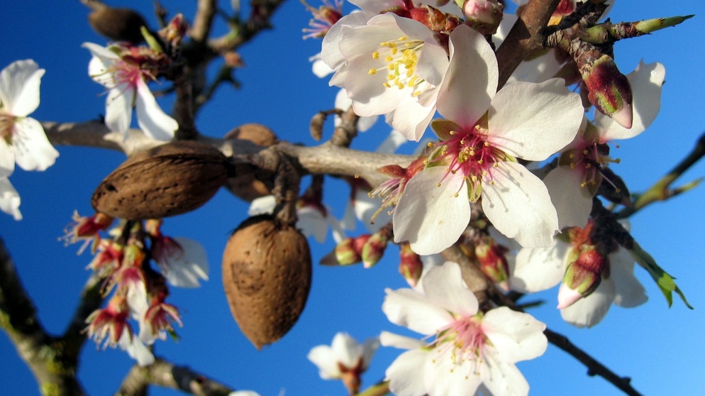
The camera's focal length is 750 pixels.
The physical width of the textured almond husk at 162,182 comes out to 17 millimeters.
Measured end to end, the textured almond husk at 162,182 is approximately 35 millimeters.
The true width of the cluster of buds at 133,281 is 32 millimeters.
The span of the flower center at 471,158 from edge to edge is 13 millimeters.
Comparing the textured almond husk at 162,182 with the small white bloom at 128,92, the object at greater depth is the small white bloom.
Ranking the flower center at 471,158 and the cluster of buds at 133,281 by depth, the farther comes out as the cluster of buds.
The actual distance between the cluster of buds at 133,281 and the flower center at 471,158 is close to 120 millimeters.
